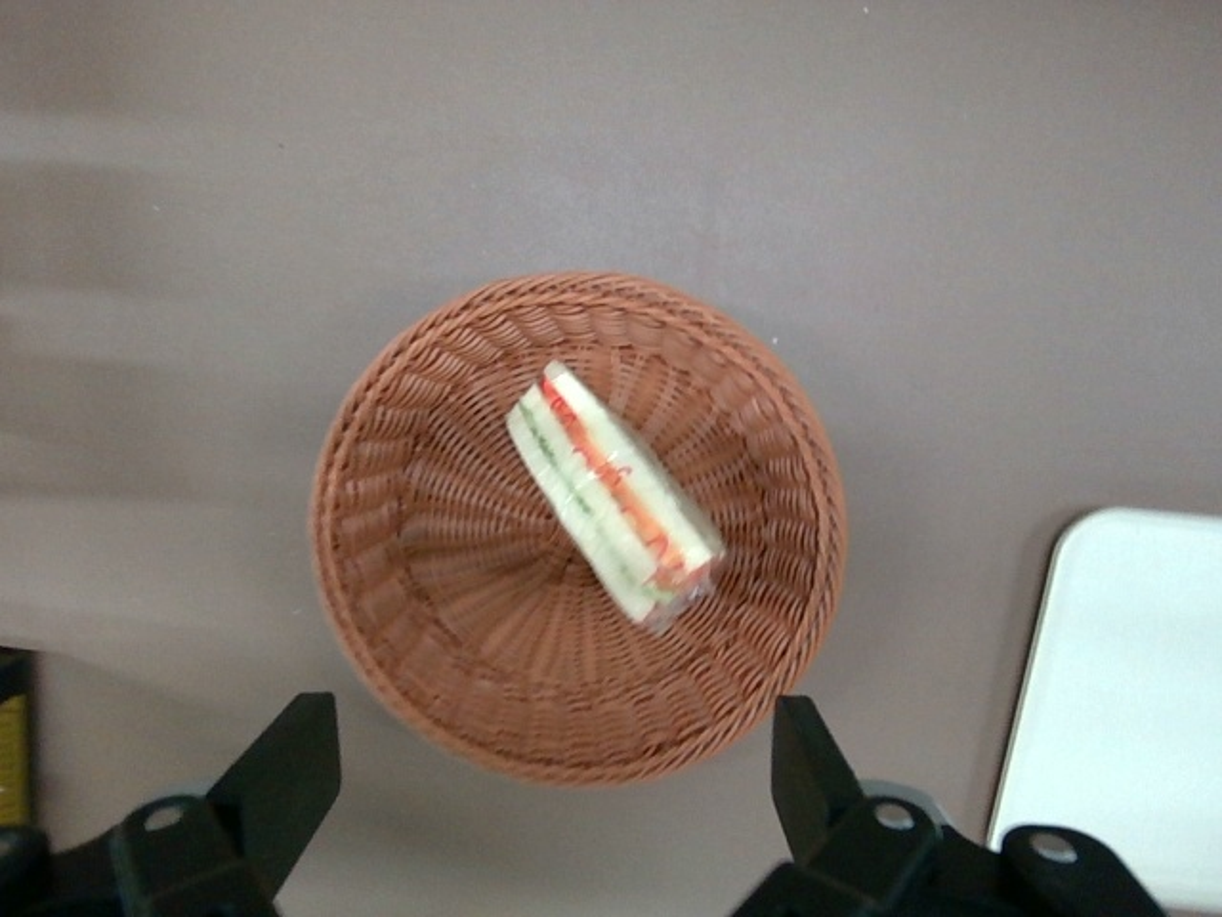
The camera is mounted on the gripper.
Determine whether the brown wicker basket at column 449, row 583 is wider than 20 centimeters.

Yes.

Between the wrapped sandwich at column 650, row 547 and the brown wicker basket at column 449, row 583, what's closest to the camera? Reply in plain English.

That's the wrapped sandwich.

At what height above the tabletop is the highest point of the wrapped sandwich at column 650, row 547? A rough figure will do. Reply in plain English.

It reaches 13 centimeters.

